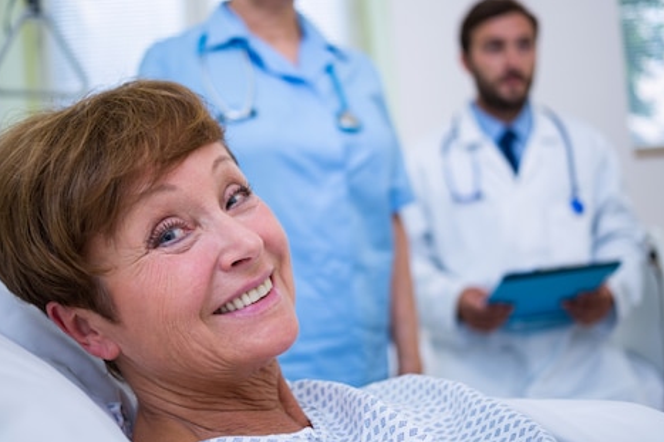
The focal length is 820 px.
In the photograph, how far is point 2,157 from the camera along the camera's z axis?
86 cm

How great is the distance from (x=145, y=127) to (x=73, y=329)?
0.79ft

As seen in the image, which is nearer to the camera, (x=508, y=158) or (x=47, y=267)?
(x=47, y=267)

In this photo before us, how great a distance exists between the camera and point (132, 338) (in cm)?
87

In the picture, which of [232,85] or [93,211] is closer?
[93,211]

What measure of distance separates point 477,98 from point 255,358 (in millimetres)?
1581

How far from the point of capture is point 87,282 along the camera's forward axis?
2.78 ft

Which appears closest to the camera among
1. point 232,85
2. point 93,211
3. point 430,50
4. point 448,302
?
point 93,211

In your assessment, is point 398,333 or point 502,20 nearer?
point 398,333

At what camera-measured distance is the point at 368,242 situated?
5.22 ft

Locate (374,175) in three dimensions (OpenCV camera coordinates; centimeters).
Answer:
(8, -9, 158)

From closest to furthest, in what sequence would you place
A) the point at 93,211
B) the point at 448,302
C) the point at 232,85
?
1. the point at 93,211
2. the point at 232,85
3. the point at 448,302

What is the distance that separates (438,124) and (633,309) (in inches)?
42.9

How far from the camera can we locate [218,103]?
1.45 meters

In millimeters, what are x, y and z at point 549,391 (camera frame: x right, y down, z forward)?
(510, 399, 1952)

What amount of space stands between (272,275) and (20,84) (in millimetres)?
2392

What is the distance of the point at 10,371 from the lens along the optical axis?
2.21ft

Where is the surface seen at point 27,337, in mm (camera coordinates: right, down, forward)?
(-345, 132, 930)

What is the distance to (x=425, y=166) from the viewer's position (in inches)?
85.8

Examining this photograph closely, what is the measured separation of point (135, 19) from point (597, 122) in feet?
5.71

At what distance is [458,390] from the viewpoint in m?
1.01

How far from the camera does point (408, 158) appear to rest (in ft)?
7.39

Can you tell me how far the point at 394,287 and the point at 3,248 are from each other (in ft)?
3.15
